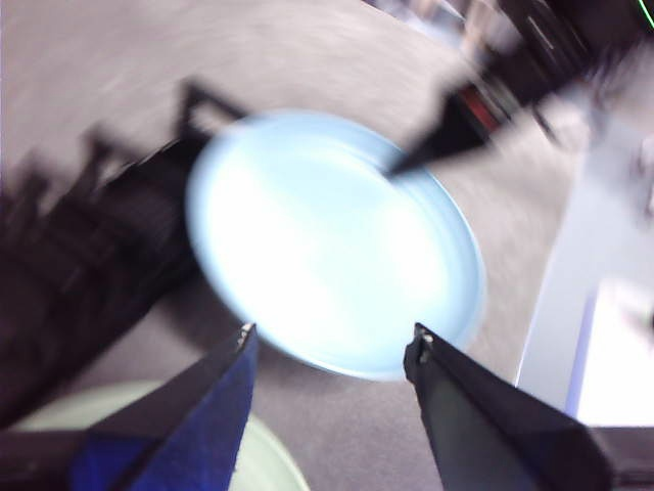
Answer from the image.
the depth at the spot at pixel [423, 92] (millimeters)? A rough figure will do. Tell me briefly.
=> Close to 695 mm.
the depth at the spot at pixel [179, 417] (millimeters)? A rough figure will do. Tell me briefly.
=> Close to 82 mm.
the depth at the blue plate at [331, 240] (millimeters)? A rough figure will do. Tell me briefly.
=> Close to 353 mm.
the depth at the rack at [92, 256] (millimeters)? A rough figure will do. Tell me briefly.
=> Close to 281 mm.
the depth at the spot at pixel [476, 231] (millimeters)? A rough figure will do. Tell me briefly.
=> Close to 499 mm.
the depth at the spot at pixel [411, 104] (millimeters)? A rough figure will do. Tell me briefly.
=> Close to 661 mm.
